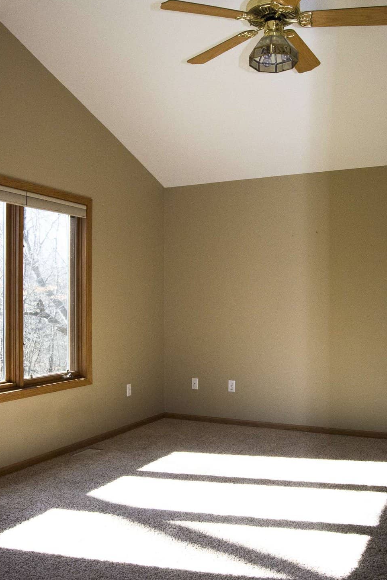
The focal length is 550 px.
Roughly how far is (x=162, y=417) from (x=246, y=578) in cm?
319

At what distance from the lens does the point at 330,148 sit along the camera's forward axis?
4.60 m

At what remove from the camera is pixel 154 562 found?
7.92 ft

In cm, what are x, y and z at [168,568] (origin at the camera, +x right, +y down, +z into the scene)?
(-11, 119, 236)

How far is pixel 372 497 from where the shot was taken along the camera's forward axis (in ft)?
10.7

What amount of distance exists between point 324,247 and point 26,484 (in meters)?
3.09

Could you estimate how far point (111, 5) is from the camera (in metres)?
3.34

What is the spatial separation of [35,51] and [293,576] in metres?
3.59

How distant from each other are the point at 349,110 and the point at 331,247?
4.01 feet

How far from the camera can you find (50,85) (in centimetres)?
403

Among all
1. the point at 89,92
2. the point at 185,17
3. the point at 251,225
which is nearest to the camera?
the point at 185,17

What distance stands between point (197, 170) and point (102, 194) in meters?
1.06

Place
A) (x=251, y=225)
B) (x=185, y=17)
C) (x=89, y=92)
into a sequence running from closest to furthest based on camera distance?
(x=185, y=17)
(x=89, y=92)
(x=251, y=225)

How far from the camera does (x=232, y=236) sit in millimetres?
5255

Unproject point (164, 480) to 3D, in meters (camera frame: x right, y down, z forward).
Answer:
(-0.19, 1.22, 3.52)

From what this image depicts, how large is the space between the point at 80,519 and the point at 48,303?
1733 millimetres

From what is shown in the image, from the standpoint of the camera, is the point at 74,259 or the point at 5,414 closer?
the point at 5,414

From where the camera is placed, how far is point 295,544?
2614 millimetres

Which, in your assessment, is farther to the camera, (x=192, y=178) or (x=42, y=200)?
(x=192, y=178)

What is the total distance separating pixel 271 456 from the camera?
4.13m

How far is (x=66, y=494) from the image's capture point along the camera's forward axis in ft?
10.5

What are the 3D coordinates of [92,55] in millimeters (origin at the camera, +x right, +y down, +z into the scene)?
(-705, -1644, 3821)

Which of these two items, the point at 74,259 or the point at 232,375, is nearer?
the point at 74,259
